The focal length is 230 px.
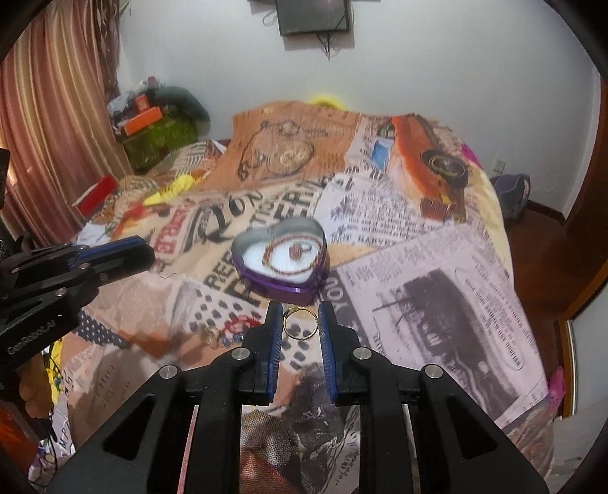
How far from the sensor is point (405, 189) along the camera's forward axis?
0.469 meters

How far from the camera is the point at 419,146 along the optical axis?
0.560 m

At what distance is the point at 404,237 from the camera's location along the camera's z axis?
26.4 cm

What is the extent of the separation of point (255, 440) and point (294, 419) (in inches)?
1.15

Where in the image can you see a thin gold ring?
[299, 322]

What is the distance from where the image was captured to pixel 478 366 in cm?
13.7

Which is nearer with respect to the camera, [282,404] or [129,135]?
[282,404]

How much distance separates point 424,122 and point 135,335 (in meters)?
0.848

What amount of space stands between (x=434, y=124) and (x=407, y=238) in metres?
0.581

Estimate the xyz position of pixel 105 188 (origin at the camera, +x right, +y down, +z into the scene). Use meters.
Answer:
(-0.999, -0.329, 0.897)

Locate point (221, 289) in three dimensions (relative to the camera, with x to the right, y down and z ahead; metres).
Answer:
(-0.078, 0.040, 0.236)

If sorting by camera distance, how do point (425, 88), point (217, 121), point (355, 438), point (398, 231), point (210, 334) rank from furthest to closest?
point (217, 121) → point (425, 88) → point (398, 231) → point (210, 334) → point (355, 438)

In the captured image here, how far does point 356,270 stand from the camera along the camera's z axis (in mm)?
240

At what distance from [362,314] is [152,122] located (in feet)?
5.447

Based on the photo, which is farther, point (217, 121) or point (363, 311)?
point (217, 121)

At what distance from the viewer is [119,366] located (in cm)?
15.8

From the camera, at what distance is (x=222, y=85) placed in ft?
4.152

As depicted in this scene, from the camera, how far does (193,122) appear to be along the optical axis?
4.886ft
